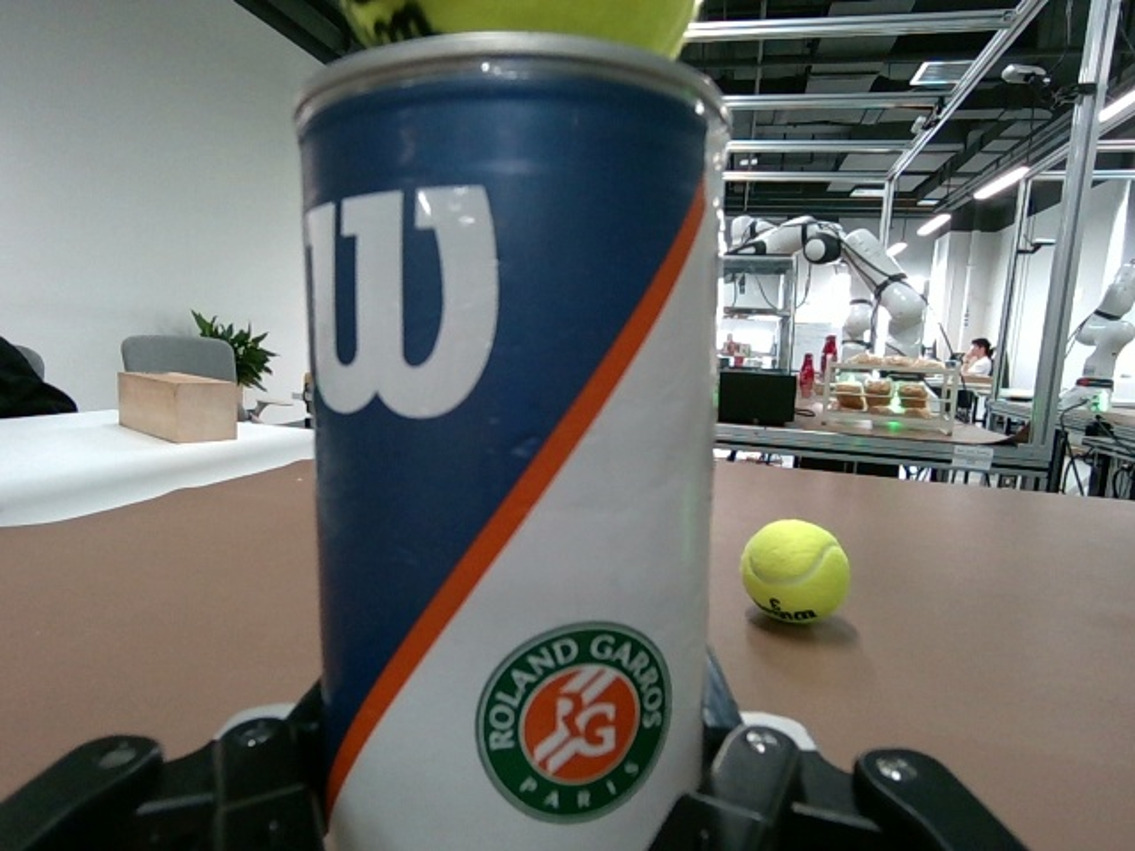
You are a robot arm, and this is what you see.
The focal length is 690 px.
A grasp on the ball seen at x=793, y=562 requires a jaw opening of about 7 centimeters.
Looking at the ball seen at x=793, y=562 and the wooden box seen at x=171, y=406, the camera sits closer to the ball.
